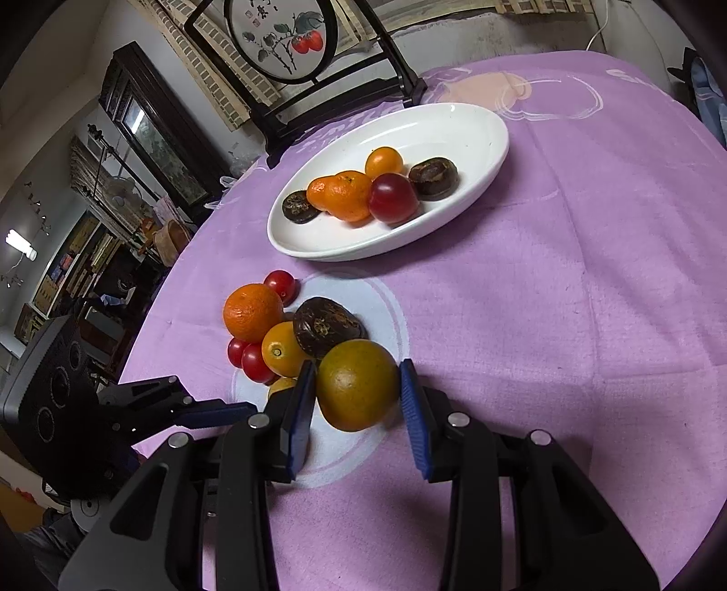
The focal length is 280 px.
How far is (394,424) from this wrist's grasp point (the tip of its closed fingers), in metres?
0.03

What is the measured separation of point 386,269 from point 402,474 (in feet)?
0.44

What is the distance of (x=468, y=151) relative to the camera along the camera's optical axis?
0.738ft

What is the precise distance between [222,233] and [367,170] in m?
0.31

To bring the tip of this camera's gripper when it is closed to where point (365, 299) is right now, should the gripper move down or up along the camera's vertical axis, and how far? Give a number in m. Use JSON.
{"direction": "up", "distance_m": 0.035}

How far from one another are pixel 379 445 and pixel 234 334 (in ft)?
0.40

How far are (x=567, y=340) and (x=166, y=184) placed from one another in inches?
83.63

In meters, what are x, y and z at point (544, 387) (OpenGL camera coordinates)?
(0.084, -0.041, -0.103)

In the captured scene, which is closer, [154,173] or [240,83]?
[240,83]

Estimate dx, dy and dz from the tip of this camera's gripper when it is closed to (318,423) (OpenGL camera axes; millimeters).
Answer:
(-26, -40, -27)

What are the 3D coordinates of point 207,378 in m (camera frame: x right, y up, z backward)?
(-0.149, -0.080, -0.237)

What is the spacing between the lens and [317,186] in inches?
9.65

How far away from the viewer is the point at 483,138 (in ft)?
0.70

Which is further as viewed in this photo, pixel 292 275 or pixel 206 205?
pixel 206 205

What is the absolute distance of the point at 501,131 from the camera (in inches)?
7.00

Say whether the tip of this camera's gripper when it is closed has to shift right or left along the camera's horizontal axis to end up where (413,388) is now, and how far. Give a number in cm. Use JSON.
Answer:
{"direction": "right", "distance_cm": 1.8}

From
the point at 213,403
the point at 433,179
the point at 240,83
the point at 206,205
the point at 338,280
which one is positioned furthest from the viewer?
the point at 206,205

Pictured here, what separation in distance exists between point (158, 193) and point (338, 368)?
7.417ft

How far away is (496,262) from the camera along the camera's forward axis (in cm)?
15.4

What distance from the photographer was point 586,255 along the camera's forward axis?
120 millimetres

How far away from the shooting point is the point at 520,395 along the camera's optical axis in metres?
0.11

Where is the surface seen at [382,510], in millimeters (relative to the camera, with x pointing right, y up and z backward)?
(11, -104, -107)

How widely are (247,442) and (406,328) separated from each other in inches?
4.55

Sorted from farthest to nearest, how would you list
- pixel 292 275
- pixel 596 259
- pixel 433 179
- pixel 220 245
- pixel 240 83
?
pixel 240 83
pixel 220 245
pixel 292 275
pixel 433 179
pixel 596 259

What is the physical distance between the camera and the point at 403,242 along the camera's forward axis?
17.7cm

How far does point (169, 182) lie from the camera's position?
1.45 m

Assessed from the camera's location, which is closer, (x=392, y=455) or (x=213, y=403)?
(x=392, y=455)
